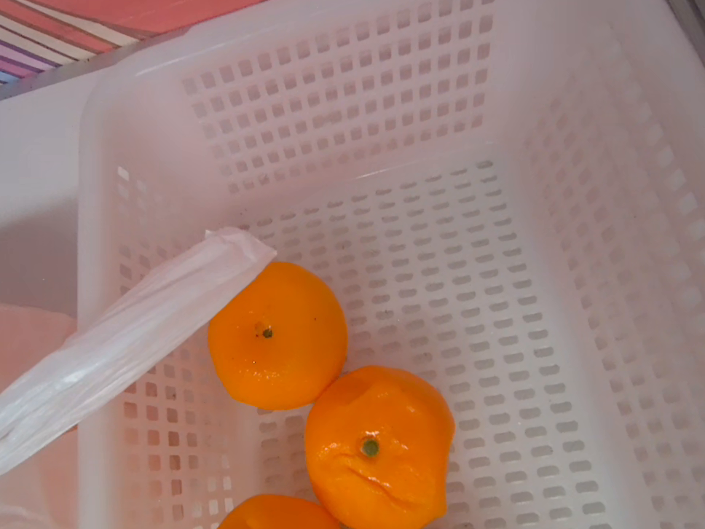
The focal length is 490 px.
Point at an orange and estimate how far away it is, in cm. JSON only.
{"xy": [377, 435], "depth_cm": 22.4}
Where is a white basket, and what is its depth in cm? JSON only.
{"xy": [455, 122], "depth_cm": 30.1}
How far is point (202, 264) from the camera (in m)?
0.177
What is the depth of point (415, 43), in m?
0.261
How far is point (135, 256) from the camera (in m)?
0.250
